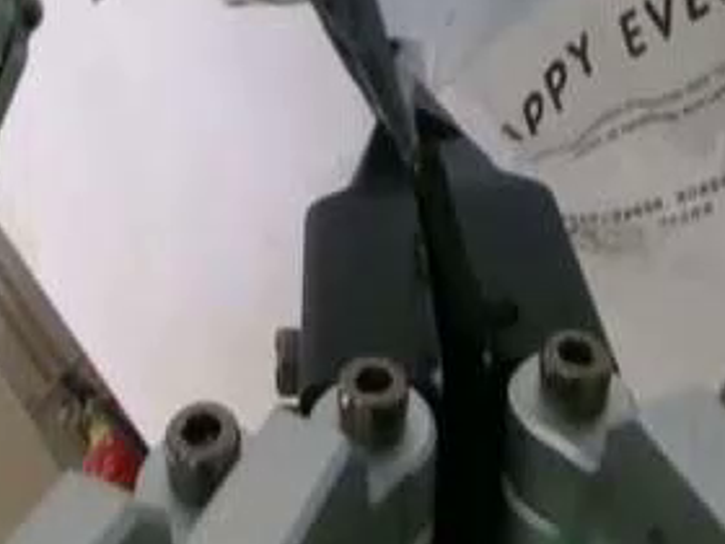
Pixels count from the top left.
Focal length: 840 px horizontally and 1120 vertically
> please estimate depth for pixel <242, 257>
Around 28.3 in.
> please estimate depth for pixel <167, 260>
Around 30.6 in.
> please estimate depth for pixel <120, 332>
Around 34.1 in.
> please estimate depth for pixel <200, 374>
Around 32.4 in.
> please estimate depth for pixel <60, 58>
Around 28.9 in.
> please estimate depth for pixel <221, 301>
Around 29.9 in.
